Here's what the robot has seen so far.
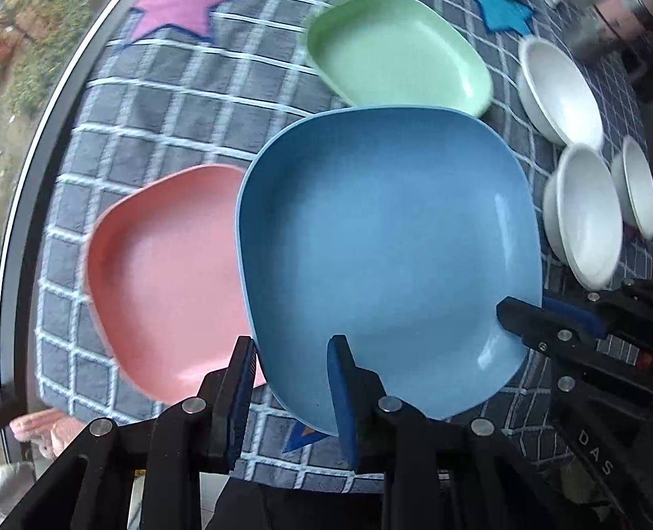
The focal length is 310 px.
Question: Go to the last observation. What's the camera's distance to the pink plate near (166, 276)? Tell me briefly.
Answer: Depth: 19.6 cm.

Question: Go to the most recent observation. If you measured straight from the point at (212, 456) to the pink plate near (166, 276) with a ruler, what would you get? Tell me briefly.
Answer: Close to 16.6 cm.

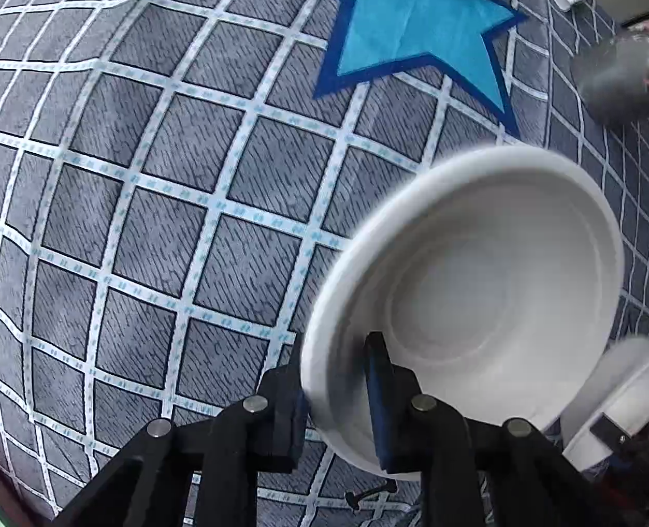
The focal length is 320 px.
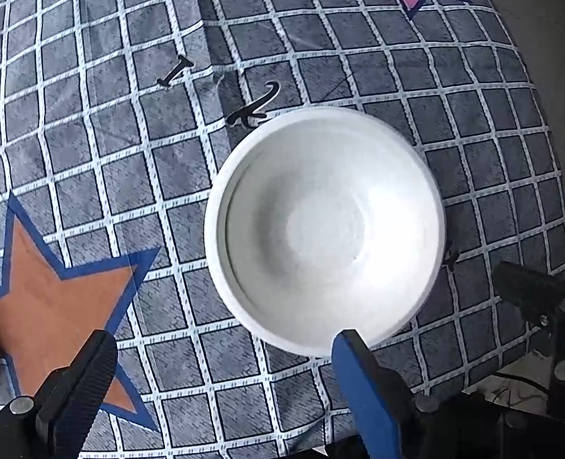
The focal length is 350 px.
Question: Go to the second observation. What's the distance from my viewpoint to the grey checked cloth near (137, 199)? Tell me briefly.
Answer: That's 11.6 cm.

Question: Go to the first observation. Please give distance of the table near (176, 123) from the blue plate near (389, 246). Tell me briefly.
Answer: 17.7 cm or so.

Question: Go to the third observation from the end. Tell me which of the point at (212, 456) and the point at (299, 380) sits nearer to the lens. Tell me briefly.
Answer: Pretty sure it's the point at (212, 456).

